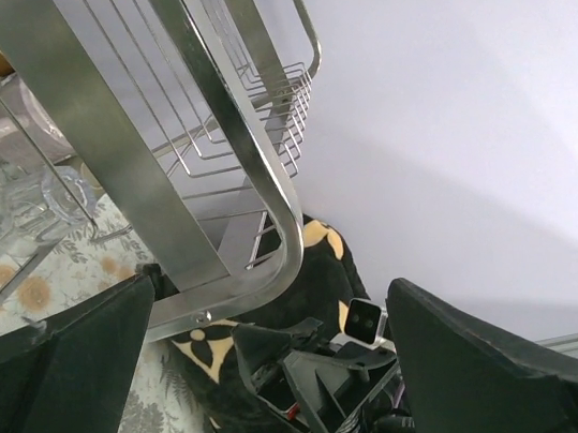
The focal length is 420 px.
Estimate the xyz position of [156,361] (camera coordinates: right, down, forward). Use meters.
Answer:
(-0.216, 0.236, 0.660)

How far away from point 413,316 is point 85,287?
0.57m

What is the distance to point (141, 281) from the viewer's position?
137mm

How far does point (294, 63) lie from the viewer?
0.58 m

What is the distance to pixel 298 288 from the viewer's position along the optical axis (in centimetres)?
65.0

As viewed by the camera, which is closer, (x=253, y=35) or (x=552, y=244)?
(x=253, y=35)

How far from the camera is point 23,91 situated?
423mm

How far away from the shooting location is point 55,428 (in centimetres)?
8.3

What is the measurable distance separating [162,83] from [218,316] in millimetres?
504

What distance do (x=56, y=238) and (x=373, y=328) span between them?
345 mm

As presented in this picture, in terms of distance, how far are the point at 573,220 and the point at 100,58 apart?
79.9 cm

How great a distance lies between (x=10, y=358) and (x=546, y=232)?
2.744 ft

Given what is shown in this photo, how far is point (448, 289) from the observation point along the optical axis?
2.774 ft

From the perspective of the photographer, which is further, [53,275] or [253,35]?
[53,275]

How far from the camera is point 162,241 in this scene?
19.0 centimetres

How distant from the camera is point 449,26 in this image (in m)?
0.55

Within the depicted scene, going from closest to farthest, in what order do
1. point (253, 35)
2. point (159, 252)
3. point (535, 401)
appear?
1. point (535, 401)
2. point (159, 252)
3. point (253, 35)

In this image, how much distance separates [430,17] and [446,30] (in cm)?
2.8

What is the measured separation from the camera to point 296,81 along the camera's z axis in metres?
0.50

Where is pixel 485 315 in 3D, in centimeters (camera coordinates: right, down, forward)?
(41.4, 21.0, 88.2)

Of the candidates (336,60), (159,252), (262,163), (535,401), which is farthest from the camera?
(336,60)

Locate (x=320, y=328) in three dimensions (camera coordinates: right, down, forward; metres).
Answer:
(0.032, 0.116, 0.427)

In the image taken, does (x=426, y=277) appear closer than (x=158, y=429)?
No
